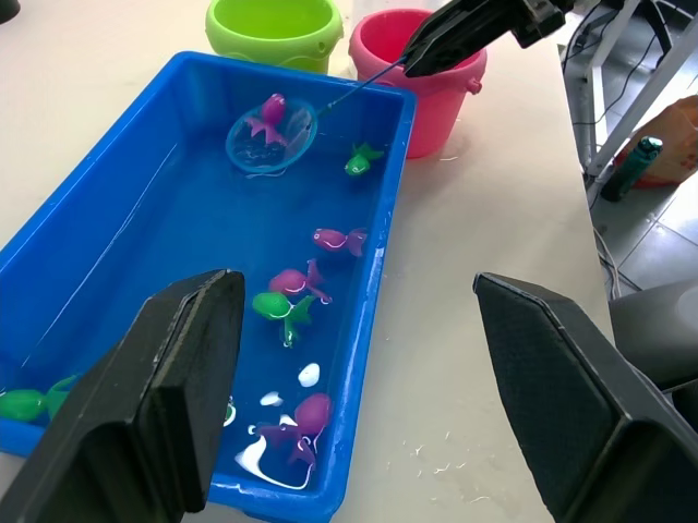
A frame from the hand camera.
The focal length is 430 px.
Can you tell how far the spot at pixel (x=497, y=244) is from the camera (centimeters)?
Approximately 33.6 cm.

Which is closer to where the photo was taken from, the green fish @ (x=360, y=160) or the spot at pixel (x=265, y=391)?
It looks like the spot at pixel (x=265, y=391) is nearer.

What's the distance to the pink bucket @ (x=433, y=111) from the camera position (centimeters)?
About 33.3 cm.

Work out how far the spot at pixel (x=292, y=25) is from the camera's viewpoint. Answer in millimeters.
The spot at pixel (x=292, y=25) sits about 397 mm away.

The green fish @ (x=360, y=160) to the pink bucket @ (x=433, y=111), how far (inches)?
Approximately 2.7 in.

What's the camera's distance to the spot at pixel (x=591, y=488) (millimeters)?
I'd say 61 mm.

